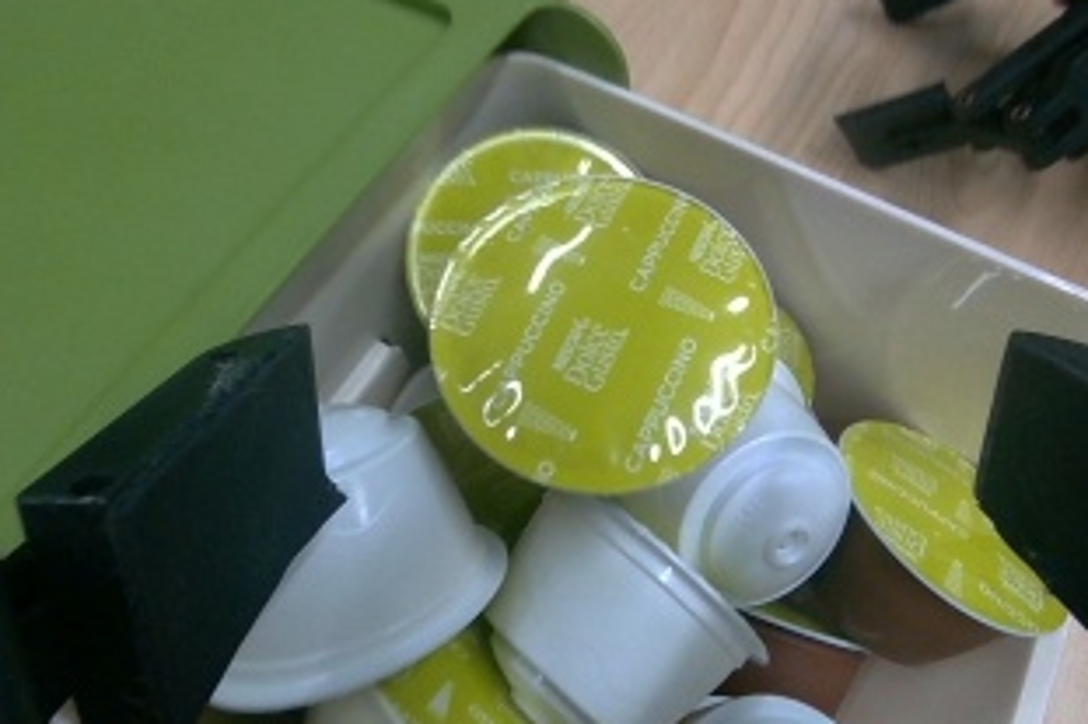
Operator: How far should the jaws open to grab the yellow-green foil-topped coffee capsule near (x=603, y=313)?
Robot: ~52mm
